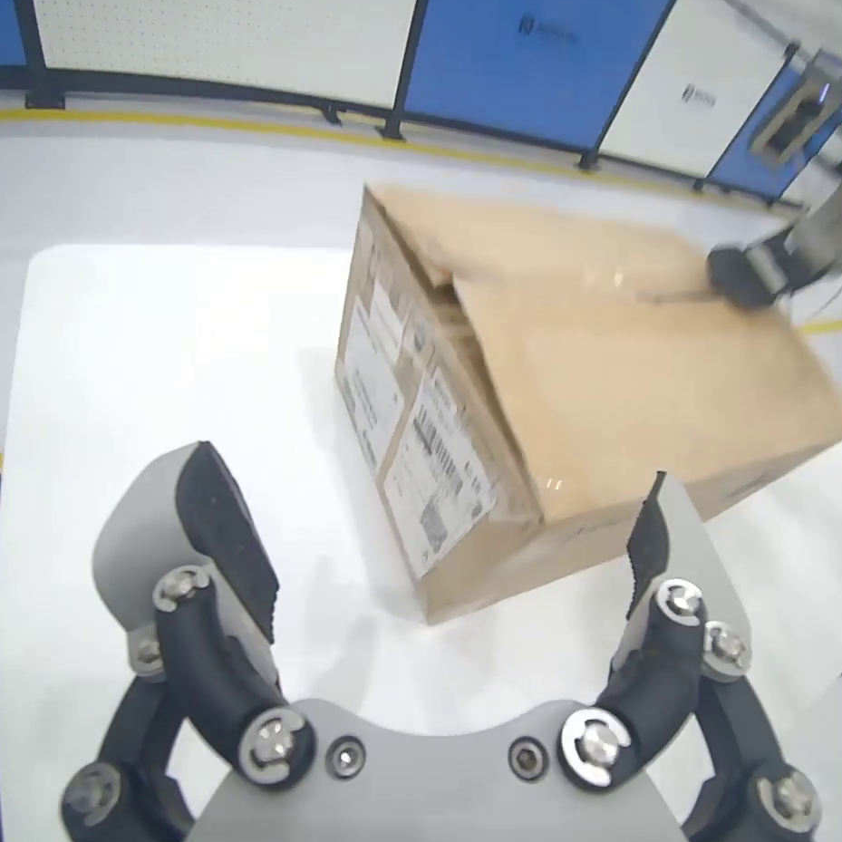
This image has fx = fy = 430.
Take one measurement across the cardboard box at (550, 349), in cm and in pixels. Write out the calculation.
True size ≈ 27.8 cm
Endpoints: (355, 425), (708, 289)
Size in the image = √((708 - 355)² + (425 - 289)²) = 378 px
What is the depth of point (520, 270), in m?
0.250
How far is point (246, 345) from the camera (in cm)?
37.7
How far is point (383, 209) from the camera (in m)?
0.262
